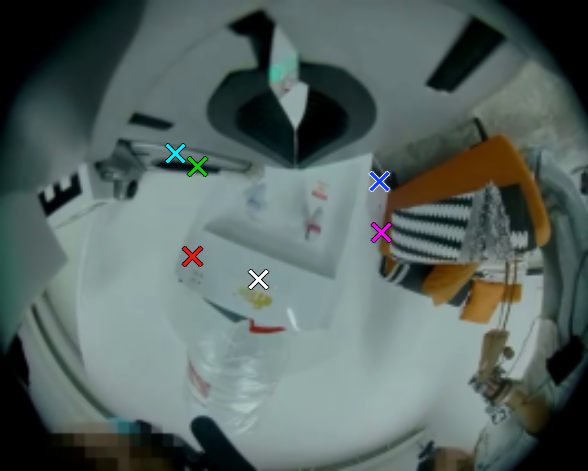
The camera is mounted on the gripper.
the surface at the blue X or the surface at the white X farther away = The surface at the blue X.
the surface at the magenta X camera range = 66 centimetres.
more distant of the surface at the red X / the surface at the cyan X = The surface at the red X.
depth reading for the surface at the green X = 13 centimetres.
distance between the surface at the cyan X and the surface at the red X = 17 centimetres.
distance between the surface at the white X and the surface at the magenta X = 69 centimetres.
